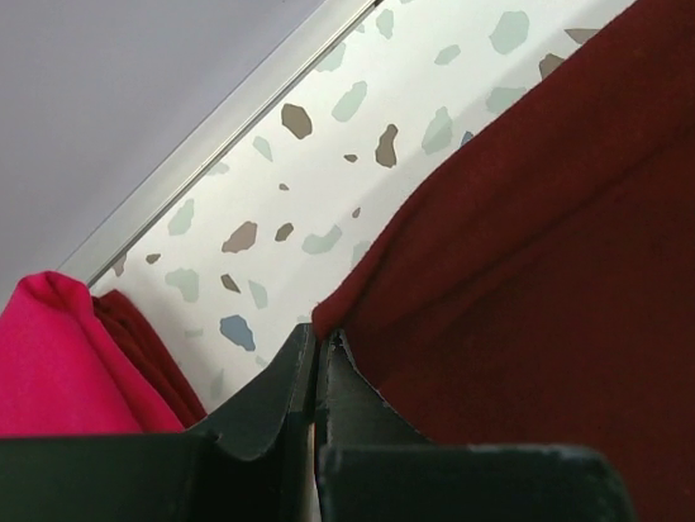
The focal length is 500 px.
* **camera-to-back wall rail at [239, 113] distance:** 9.6 inches
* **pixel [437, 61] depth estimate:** 8.5 inches
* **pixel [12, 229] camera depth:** 9.2 inches
